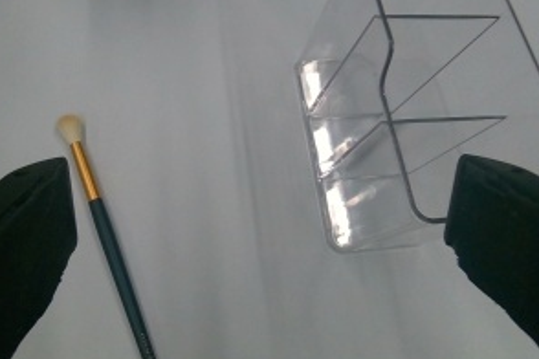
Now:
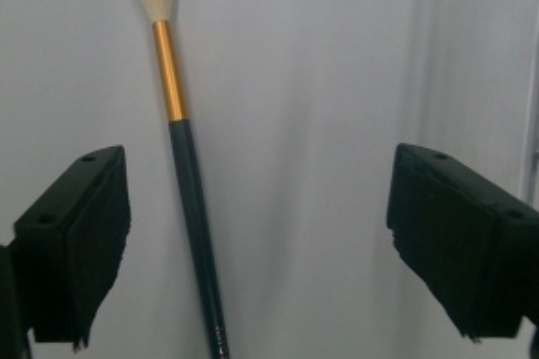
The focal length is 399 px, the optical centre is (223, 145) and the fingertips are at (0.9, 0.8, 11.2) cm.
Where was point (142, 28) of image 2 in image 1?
[63, 149]
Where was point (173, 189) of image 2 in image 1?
[97, 247]
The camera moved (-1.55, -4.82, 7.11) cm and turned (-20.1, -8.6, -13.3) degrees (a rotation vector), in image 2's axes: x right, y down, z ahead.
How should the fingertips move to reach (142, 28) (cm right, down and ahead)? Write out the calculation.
Same point in image 1: (63, 149)
Lens distortion: small
Corrected for the turn = (63, 149) rotated by (20.1, 8.6, 13.3) degrees = (140, -24)
Parallax in y = -24 − 28 = -52 px
Pixels from centre = -24 − 145 = -169 px
Depth = (focal length × move down − pixels from centre × move ahead) / parallax = (399 × (-4.82) − (-169) × 7.11) / (-52) = (-1923.18 − (-1201.59)) / (-52) = -721.59 / (-52) = 13.9 cm
Right of the camera = (x − centre x) × depth / focal length = (142 − 223) × 13.9 / 399 = -2.8 cm
Down from the camera = (y − centre y) × depth / focal length = (28 − 145) × 13.9 / 399 = -4.1 cm
From the fingertips = (right, down, depth) − fingertips = (-2.8, -4.1, 13.9) − (0.9, 0.8, 11.2) = (-3.7, -4.9, 2.7) cm
Between the fingers? no
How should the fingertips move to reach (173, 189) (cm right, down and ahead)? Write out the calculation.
Same point in image 1: (97, 247)
Lens distortion: small
Corrected for the turn = (97, 247) rotated by (20.1, 8.6, 13.3) degrees = (159, 81)
Parallax in y = 81 − 189 = -108 px
Pixels from centre = 81 − 145 = -64 px
Depth = (focal length × move down − pixels from centre × move ahead) / parallax = (399 × (-4.82) − (-64) × 7.11) / (-108) = (-1923.18 − (-455.04)) / (-108) = -1468.14 / (-108) = 13.6 cm
Right of the camera = (x − centre x) × depth / focal length = (173 − 223) × 13.6 / 399 = -1.7 cm
Down from the camera = (y − centre y) × depth / focal length = (189 − 145) × 13.6 / 399 = 1.5 cm
From the fingertips = (right, down, depth) − fingertips = (-1.7, 1.5, 13.6) − (0.9, 0.8, 11.2) = (-2.6, 0.7, 2.4) cm
Between the fingers? no
